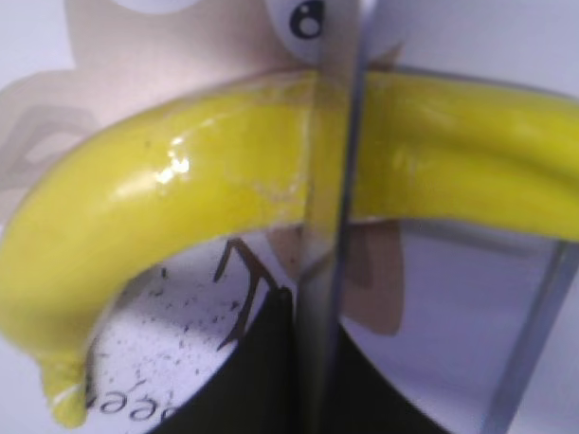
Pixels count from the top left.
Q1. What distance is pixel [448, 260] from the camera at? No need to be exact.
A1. Its depth is about 0.14 meters.

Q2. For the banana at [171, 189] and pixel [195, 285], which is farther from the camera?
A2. Probably pixel [195, 285].

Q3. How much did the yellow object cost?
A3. Can't tell from the photo.

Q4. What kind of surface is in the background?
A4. It is a pale surface with printed, cartoon-like pictures on it.

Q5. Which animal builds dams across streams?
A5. The beaver.

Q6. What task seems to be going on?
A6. Possibly picking up or cutting a yellow banana.

